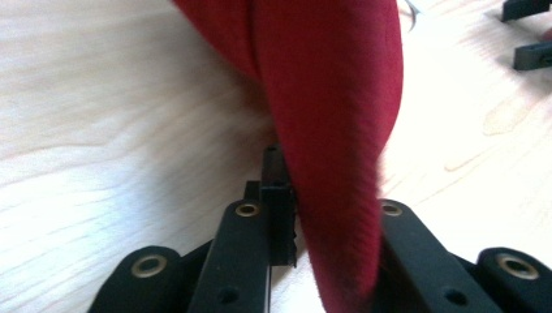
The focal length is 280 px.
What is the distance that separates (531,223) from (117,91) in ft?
0.88

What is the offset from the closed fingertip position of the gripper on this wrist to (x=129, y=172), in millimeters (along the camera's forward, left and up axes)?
(25, 82, 0)

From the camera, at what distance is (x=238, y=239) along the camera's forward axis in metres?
0.06

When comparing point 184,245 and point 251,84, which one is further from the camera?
point 251,84

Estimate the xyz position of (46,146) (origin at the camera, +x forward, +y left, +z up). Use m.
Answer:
(0.136, 0.111, 0.005)

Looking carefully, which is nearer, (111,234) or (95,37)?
(111,234)

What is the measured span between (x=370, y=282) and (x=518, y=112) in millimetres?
262

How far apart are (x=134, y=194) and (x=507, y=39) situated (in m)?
0.38

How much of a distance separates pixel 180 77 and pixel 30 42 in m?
0.09

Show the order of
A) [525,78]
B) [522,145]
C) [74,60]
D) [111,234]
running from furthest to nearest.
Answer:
[525,78], [522,145], [74,60], [111,234]

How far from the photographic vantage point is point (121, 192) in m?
0.13

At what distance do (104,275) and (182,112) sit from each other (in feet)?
0.29

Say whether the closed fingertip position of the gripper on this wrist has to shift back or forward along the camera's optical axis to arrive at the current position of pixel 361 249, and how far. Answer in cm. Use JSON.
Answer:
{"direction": "back", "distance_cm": 4.9}

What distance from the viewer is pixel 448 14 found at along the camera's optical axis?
29.3 cm

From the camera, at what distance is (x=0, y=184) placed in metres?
0.12

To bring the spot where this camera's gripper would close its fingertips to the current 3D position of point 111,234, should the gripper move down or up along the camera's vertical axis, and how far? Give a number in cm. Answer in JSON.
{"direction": "down", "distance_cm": 2.7}

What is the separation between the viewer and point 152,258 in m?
0.06

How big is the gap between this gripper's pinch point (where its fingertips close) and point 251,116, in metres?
0.07

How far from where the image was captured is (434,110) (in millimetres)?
215

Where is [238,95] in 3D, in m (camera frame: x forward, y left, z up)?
(0.177, 0.023, 0.038)

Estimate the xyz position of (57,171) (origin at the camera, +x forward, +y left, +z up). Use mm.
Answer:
(131, 102, -7)

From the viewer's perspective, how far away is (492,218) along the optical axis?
0.582 feet

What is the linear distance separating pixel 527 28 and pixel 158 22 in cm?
39.4

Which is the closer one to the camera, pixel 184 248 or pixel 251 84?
pixel 184 248

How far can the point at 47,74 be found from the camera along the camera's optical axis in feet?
0.51

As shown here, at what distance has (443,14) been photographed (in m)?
0.29

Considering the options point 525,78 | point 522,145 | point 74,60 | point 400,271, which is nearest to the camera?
point 400,271
